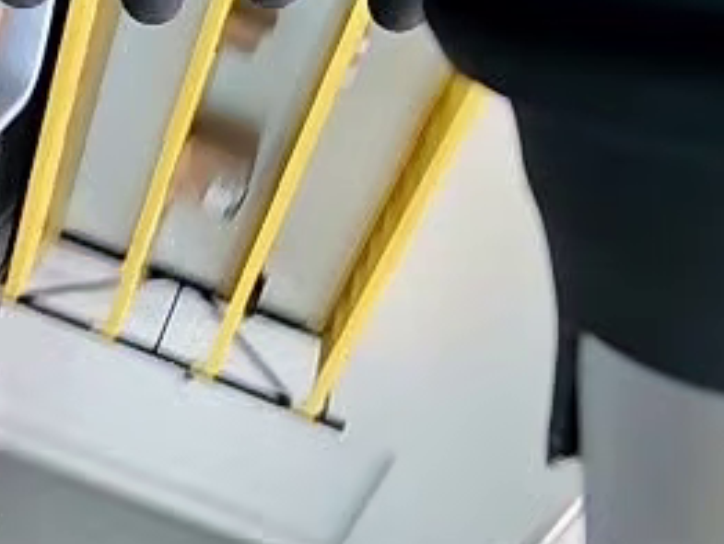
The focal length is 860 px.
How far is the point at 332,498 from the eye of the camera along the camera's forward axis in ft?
10.07

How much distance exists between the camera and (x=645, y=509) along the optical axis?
0.08 m

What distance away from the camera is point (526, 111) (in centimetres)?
6.8

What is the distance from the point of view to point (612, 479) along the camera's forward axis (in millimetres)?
81

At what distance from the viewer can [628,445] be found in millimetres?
79

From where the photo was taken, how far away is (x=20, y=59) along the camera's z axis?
0.90 meters

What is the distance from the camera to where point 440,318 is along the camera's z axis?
98.31 inches

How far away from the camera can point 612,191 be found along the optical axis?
2.62 inches

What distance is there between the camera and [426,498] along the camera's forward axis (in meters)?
3.00
